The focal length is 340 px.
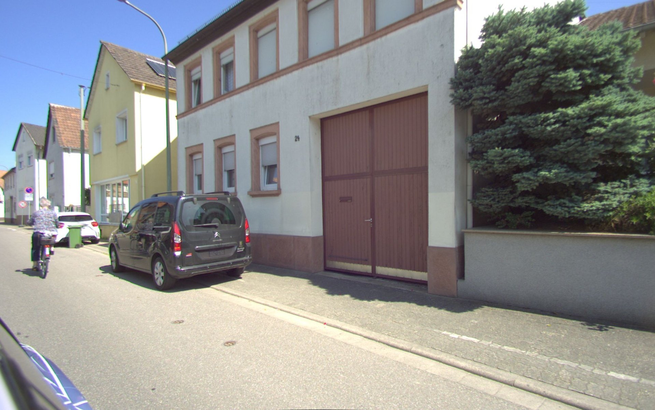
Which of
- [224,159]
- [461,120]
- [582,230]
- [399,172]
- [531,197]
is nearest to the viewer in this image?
[582,230]

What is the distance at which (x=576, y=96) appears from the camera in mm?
4396

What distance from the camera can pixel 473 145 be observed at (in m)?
5.25

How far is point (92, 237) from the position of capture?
14.9 m

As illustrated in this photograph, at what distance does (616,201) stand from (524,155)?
45.6 inches

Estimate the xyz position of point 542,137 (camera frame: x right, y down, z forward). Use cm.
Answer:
(303, -88, 469)

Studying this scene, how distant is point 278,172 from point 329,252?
227cm

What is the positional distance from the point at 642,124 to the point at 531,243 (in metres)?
1.78

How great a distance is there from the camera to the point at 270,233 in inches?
334

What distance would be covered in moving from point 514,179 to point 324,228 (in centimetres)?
390

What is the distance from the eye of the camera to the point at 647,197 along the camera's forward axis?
4193 mm

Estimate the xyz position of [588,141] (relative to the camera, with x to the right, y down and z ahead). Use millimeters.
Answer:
(3194, -720, 4079)

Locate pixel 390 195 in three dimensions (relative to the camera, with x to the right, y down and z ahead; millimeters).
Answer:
(1322, -164, 6588)

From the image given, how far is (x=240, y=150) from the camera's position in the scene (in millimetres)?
9328

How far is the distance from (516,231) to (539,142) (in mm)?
1256

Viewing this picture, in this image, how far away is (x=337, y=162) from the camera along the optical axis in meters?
7.50

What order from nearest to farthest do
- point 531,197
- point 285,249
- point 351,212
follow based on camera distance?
point 531,197
point 351,212
point 285,249

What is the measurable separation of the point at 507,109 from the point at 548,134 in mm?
799

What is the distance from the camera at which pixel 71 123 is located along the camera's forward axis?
26.6 metres

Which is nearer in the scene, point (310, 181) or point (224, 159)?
point (310, 181)

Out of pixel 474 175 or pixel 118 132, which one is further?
pixel 118 132

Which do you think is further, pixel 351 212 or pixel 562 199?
pixel 351 212

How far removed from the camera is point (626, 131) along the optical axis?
3.82 meters
